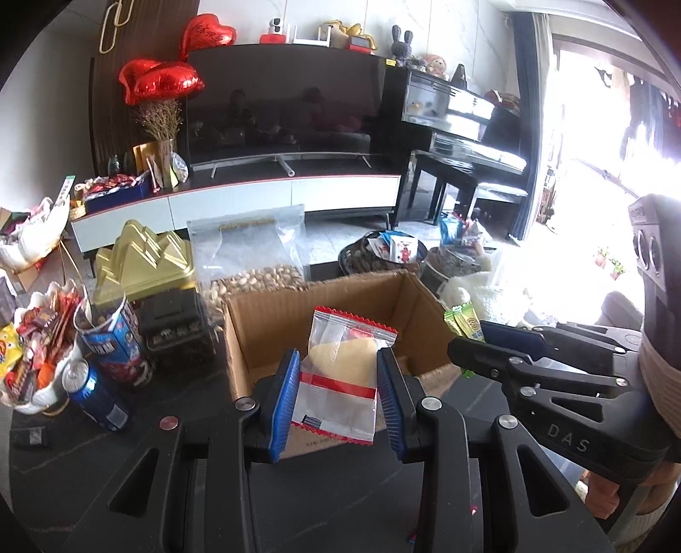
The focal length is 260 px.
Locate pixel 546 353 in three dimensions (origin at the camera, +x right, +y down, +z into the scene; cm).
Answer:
(12.9, 4.0, 11.9)

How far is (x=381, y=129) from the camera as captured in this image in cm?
150.5

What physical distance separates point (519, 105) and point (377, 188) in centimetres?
172.3

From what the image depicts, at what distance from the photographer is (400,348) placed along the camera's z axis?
0.385 m

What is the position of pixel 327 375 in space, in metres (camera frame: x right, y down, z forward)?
(-0.004, 0.039, 0.114)

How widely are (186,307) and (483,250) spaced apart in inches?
24.47

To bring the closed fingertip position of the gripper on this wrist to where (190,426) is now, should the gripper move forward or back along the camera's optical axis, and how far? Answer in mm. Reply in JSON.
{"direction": "back", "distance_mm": 63}

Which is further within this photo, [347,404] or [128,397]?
[128,397]

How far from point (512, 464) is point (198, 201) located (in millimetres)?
1385

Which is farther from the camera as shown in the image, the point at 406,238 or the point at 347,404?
the point at 406,238

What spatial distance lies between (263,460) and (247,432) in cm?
1.0

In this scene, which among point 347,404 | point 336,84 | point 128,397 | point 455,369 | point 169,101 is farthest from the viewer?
point 336,84

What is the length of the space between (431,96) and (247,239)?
1660 millimetres

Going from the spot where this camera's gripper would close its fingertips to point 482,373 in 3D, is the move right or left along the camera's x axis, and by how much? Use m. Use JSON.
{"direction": "right", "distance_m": 0.080}

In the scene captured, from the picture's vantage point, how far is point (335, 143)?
1.480 metres

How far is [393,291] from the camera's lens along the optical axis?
34.9cm

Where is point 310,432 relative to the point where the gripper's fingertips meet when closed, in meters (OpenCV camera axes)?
(-0.024, 0.096, 0.083)

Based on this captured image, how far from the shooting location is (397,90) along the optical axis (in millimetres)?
1268

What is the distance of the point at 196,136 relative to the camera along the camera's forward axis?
3.676ft

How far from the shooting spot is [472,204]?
1.506 meters

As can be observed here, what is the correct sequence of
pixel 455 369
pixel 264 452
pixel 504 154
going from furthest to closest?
pixel 504 154
pixel 455 369
pixel 264 452

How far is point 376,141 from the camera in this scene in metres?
1.553

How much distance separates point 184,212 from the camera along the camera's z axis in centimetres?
111.8

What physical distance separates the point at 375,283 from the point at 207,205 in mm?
1151

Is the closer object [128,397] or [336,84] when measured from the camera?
[128,397]

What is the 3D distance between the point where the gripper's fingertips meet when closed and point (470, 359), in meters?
0.076

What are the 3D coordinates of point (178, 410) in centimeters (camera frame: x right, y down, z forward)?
(-22.6, 17.3, 29.4)
